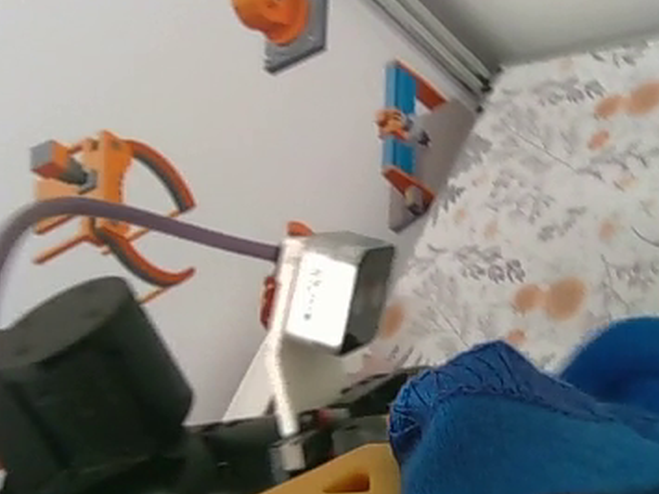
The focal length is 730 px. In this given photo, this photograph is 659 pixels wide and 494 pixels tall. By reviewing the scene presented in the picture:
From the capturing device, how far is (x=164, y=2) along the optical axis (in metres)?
0.716

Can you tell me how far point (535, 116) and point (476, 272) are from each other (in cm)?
18.5

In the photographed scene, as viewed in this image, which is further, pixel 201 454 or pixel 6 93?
pixel 6 93

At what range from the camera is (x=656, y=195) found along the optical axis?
1.844 ft

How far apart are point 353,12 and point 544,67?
22.4 centimetres

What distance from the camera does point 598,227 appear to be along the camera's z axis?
1.948ft

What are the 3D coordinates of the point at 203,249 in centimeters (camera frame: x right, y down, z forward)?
(-12.6, 0.2, 75.7)

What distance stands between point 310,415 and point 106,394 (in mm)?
75

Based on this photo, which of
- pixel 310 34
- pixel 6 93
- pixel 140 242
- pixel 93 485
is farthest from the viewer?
pixel 310 34

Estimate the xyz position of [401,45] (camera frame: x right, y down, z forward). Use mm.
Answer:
(86, -240, 856)

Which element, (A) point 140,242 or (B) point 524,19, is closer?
(A) point 140,242

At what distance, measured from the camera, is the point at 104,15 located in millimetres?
691

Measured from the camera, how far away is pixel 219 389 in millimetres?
777

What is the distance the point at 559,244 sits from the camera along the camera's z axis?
2.038 feet

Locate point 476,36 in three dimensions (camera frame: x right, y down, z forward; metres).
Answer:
(0.183, -0.263, 0.888)

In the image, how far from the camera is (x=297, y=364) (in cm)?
28.6

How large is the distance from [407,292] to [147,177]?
0.282m

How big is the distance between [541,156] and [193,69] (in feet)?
1.163

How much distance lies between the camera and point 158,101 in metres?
0.722

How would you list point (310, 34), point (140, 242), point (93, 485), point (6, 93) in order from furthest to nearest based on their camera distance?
point (310, 34)
point (140, 242)
point (6, 93)
point (93, 485)

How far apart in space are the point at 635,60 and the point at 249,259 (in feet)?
1.429

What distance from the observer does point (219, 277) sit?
76.7 cm
